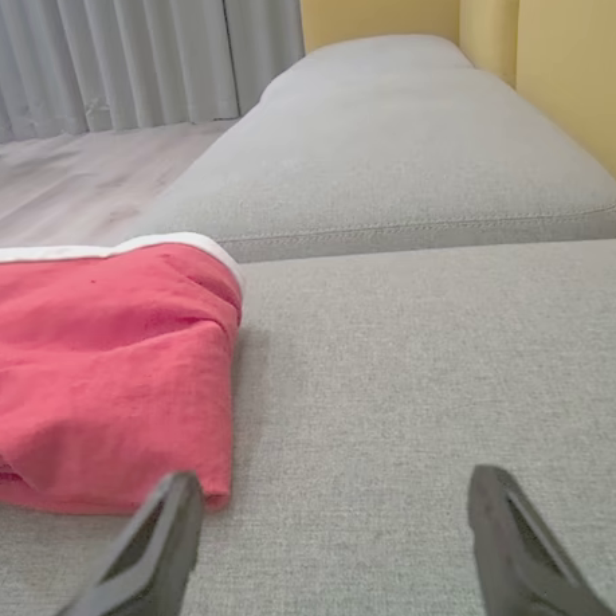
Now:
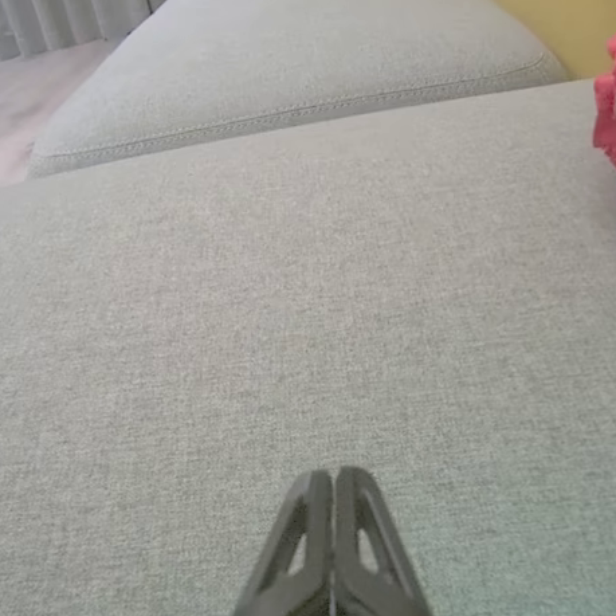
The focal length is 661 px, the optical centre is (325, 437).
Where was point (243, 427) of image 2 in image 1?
[340, 582]
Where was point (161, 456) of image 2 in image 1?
[259, 603]
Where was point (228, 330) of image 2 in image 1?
[327, 475]
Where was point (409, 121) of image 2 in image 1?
[499, 267]
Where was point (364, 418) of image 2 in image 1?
[460, 590]
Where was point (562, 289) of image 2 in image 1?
out of view
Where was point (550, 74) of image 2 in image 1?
out of view
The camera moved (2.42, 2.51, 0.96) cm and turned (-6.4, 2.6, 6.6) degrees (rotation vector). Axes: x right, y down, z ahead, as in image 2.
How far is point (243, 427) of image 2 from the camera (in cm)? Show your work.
In image 1: (340, 582)
Lens distortion: small
Without the rotation = (340, 582) rotated by (6.4, -2.6, -6.6) degrees = (322, 505)
Shift in x = 322 - 243 = 79 px
Pixels from centre = 322 - 325 = -3 px
Depth = (focal length × move right - pixels from centre × move ahead) / shift = (661 × 2.42 - (-3) × 0.96) / 79 = (1599.62 - (-2.88)) / 79 = 1602.5 / 79 = 20.3 cm
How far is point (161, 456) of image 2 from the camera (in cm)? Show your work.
In image 1: (259, 603)
Lens distortion: small
Without the rotation = (259, 603) rotated by (6.4, -2.6, -6.6) degrees = (245, 535)
Shift in x = 245 - 161 = 84 px
Pixels from centre = 245 - 325 = -80 px
Depth = (focal length × move right - pixels from centre × move ahead) / shift = (661 × 2.42 - (-80) × 0.96) / 84 = (1599.62 - (-76.8)) / 84 = 1676.42 / 84 = 20.0 cm
